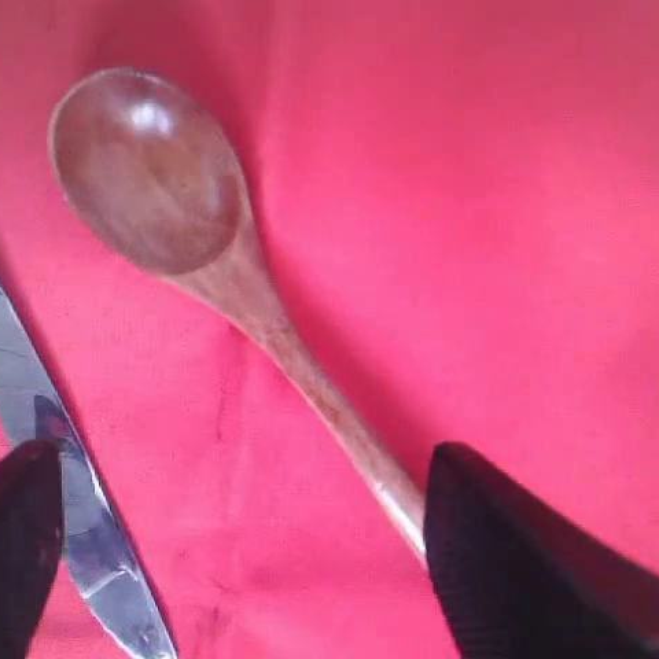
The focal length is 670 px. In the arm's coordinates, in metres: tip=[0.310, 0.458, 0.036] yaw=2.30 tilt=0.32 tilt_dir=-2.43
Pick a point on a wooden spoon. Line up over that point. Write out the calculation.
Wooden spoon: pixel (148, 168)
Spot straight below the gripper: (233, 424)
Error right in the picture: about -0.022 m
Error up in the picture: about 0.063 m
Picture right, in the arm's axes = (cos(yaw), sin(yaw)) = (cos(2.30), sin(2.30)) = (-0.666, 0.746)
Picture up, in the arm's axes = (-sin(yaw), cos(yaw)) = (-0.746, -0.666)
Move = error right * picture right + error up * picture up = -0.022 * (-0.666, 0.746) + 0.063 * (-0.746, -0.666) = (-0.032, -0.058) m
Goal = tip + move = (0.310, 0.458) + (-0.032, -0.058) = (0.278, 0.400) m
Distance to move = sqrt((-0.032)^2 + (-0.058)^2) = 0.066 m
Lined up to begin with (within 0.02 m)? 0.066 >= 0.02, so no
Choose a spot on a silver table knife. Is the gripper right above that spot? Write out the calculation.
Silver table knife: pixel (105, 569)
Spot straight below the gripper: (233, 424)
Error right in the picture: about -0.030 m
Error up in the picture: about -0.035 m
Picture right, in the arm's axes = (cos(yaw), sin(yaw)) = (cos(2.30), sin(2.30)) = (-0.666, 0.746)
Picture up, in the arm's axes = (-sin(yaw), cos(yaw)) = (-0.746, -0.666)
Move = error right * picture right + error up * picture up = -0.030 * (-0.666, 0.746) + (-0.035) * (-0.746, -0.666) = (0.046, 0.001) m
Goal = tip + move = (0.310, 0.458) + (0.046, 0.001) = (0.356, 0.459) m
Distance to move = sqrt(0.046^2 + 0.001^2) = 0.046 m
Lined up (within 0.02 m)? 0.046 >= 0.02, so no
